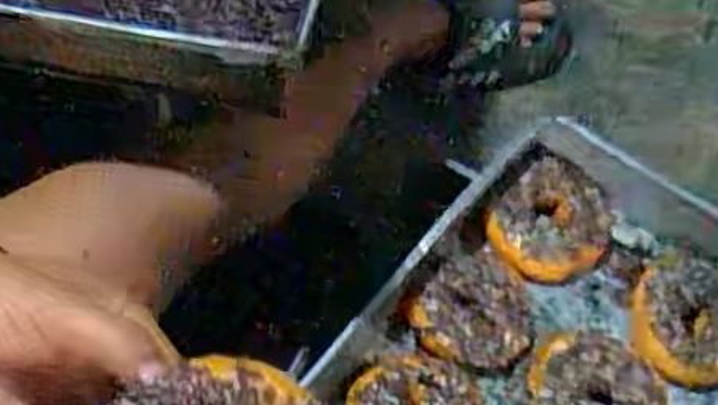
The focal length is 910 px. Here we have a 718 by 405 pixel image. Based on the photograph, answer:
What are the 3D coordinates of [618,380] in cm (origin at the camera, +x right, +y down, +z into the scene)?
(18.7, 13.2, 69.3)

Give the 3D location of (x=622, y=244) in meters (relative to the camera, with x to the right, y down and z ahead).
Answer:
(0.209, 0.036, 0.773)

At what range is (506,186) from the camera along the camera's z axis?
761 mm

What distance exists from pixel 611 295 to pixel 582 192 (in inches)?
3.33

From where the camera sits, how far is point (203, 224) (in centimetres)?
55.4

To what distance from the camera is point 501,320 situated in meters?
0.704

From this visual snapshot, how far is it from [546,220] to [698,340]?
14.4 cm

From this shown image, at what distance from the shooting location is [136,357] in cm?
33.2

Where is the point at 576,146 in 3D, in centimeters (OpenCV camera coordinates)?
(16.7, -4.2, 75.4)

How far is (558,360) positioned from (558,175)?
15.3cm

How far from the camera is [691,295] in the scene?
74.5 centimetres

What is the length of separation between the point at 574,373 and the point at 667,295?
0.106 meters

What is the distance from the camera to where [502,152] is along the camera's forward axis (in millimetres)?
736

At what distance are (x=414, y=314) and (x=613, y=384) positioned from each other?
15.1 cm

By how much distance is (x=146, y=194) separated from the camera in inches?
21.33

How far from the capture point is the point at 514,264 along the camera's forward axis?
0.721m

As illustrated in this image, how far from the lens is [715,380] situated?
71.6cm
